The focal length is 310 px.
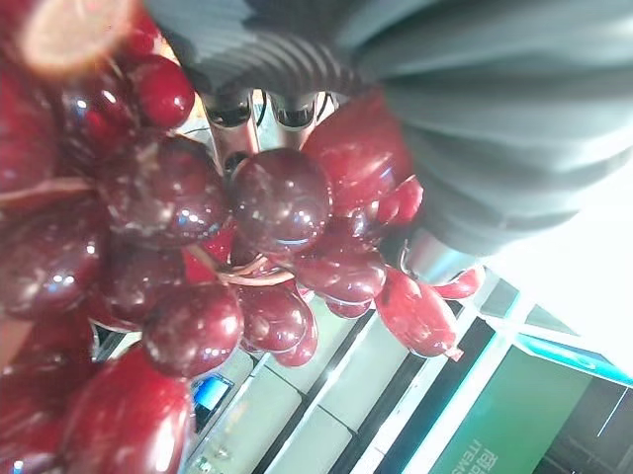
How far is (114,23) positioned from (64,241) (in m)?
0.062

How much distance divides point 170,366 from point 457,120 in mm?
89

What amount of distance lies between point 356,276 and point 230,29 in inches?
2.58

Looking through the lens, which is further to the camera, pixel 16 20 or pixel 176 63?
pixel 176 63

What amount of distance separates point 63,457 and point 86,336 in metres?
0.029

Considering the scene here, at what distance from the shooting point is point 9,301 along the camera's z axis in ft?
0.244

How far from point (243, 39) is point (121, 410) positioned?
0.299ft

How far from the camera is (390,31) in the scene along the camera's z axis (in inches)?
1.95

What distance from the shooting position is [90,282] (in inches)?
3.34

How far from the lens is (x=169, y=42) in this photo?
0.072 m

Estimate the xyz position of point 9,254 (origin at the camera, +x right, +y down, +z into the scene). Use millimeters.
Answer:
(-77, -1, 76)

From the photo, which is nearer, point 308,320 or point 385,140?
point 385,140

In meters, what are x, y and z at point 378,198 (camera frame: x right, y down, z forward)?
(0.016, -0.017, 0.088)

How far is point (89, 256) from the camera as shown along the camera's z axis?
82 millimetres

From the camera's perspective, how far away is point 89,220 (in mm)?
82

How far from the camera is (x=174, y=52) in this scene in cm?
7.5

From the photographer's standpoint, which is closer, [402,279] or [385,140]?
[385,140]

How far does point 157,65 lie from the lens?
0.091 m

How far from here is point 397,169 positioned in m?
0.080

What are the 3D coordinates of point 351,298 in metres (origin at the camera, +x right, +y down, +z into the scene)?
(0.009, 0.013, 0.095)

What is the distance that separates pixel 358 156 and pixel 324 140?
10 mm
